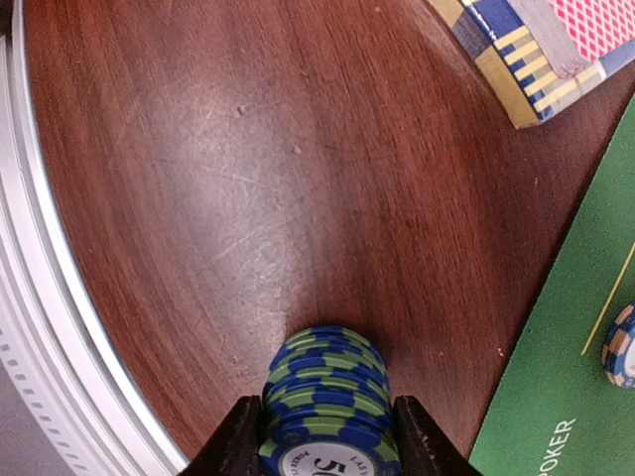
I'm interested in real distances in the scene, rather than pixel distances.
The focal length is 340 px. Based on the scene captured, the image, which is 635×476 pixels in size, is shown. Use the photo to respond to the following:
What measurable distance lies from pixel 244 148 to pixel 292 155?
0.054 feet

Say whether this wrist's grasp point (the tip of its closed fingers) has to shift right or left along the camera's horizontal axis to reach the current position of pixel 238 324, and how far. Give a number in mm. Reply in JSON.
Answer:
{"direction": "left", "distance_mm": 33}

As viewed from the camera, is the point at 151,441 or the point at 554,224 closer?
the point at 554,224

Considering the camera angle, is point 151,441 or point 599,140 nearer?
point 599,140

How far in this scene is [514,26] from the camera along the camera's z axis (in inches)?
2.82

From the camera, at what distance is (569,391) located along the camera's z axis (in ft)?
0.357

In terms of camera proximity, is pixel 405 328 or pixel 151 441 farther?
pixel 151 441

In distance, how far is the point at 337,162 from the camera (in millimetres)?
105

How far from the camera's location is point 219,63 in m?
0.102

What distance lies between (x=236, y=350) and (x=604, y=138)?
163 millimetres

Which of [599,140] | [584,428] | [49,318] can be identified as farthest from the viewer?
[49,318]

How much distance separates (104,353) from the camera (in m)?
0.132

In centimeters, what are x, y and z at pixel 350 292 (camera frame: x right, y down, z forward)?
(1.0, 1.9, 11.2)

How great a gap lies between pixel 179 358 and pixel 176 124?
93 mm

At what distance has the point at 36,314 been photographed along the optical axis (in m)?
0.133

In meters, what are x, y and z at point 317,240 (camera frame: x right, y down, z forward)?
(-0.001, 0.002, 0.110)

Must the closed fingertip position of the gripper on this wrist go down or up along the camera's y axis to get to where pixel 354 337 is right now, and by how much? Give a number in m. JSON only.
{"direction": "up", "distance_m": 0.022}

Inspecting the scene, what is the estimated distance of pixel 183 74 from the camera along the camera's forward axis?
10.4 centimetres

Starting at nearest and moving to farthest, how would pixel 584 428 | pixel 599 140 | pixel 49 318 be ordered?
1. pixel 599 140
2. pixel 584 428
3. pixel 49 318

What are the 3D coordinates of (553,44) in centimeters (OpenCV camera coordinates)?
(6.1, -5.1, 6.4)

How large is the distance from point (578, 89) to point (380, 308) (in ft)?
0.317

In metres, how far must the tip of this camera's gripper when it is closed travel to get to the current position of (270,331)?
0.039

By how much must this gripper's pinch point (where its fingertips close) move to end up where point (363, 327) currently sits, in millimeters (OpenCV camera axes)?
(13, -22, 22)

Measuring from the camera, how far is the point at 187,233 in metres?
0.115

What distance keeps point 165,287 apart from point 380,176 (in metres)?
0.090

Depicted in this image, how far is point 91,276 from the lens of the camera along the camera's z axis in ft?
0.407

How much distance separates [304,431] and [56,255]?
0.139m
